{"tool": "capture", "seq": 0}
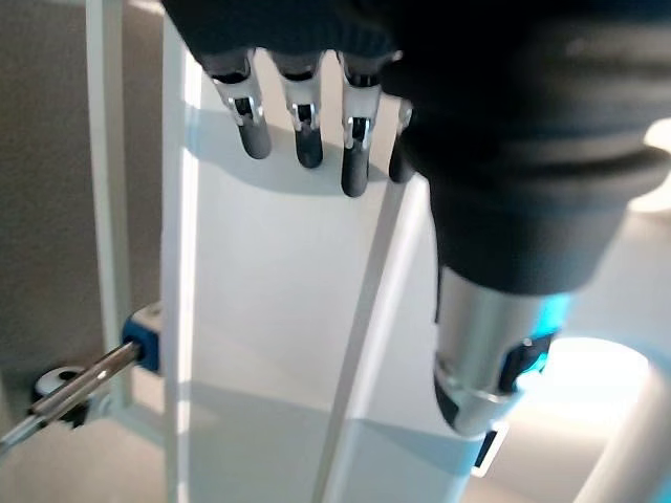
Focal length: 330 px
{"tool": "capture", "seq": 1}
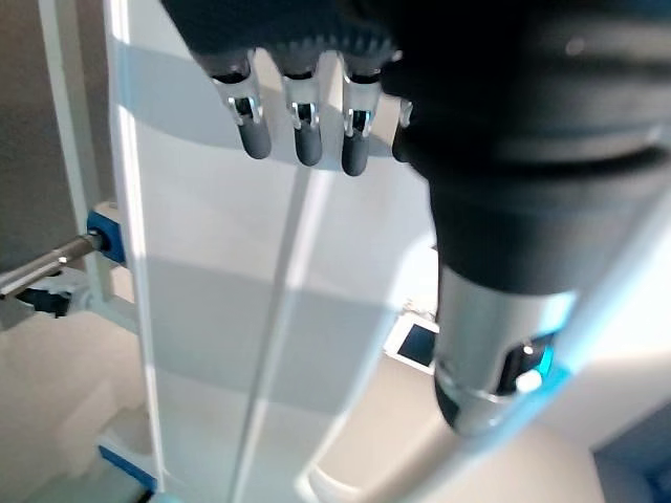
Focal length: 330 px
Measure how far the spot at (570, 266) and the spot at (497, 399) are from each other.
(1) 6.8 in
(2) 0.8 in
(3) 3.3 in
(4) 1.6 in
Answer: 4
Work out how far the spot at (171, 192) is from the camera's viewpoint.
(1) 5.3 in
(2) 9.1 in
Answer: 2
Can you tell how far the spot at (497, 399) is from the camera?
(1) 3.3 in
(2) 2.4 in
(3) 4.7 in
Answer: 1
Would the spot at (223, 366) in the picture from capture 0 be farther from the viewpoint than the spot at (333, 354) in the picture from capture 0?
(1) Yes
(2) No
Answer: 1
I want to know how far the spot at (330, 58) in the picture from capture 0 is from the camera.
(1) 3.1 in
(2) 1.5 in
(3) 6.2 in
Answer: 3
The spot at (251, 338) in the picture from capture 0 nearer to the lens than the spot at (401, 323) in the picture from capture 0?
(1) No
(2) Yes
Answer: 1
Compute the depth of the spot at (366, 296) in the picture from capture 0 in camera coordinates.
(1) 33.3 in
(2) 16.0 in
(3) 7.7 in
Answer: 3
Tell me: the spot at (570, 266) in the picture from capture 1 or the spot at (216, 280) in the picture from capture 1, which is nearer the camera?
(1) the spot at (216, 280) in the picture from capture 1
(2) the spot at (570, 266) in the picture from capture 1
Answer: 2
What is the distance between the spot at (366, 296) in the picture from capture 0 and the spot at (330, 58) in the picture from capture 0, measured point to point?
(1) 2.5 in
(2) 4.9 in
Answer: 2
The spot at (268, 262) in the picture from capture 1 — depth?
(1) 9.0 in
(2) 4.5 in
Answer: 1
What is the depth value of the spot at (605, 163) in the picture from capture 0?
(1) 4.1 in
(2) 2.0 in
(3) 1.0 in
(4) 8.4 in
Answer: 2
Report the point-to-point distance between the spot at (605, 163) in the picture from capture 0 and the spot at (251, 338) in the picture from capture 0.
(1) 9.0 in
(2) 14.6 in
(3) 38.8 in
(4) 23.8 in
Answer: 1
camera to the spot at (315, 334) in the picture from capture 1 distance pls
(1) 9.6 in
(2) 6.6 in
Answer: 1
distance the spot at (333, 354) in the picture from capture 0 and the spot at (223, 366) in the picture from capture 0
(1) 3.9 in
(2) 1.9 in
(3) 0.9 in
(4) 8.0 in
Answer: 1
